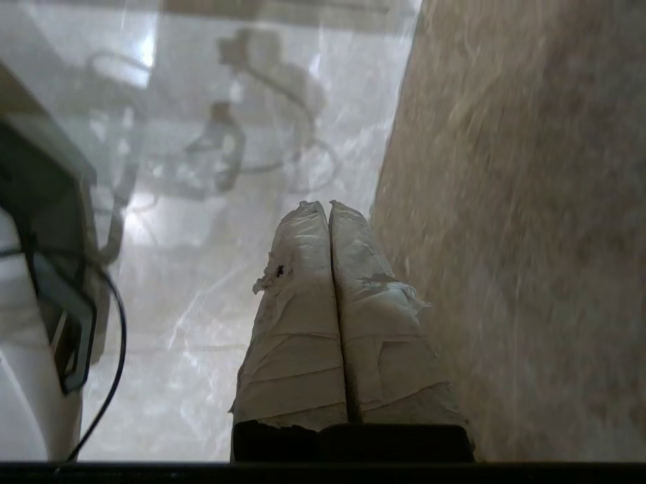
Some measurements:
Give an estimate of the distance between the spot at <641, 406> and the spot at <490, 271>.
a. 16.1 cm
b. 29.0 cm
a
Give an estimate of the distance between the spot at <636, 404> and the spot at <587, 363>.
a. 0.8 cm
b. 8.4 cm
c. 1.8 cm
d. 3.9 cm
d
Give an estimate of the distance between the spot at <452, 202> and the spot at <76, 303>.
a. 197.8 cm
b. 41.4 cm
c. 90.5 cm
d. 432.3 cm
b
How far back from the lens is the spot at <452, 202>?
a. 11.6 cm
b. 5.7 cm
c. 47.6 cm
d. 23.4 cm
c
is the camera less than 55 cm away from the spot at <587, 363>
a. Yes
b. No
a
